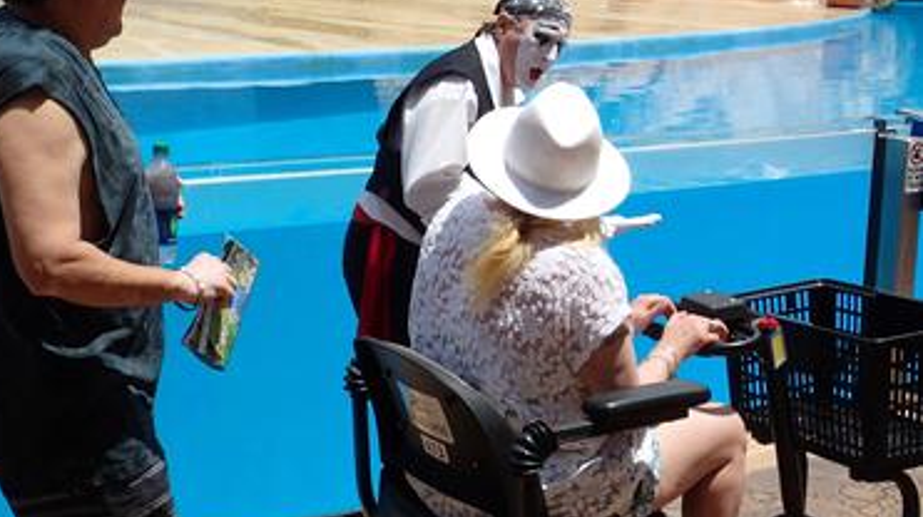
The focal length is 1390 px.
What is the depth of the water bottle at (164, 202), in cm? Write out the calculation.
Endpoints: (153, 145), (174, 258)
Actual size ≈ 22.0 cm
Size in pixels = √((174 − 153)² + (258 − 145)²) = 115 px
Distance from the camera = focal length × actual size / size in pixels = 1390 × 22.0 / 115 = 265.9 cm
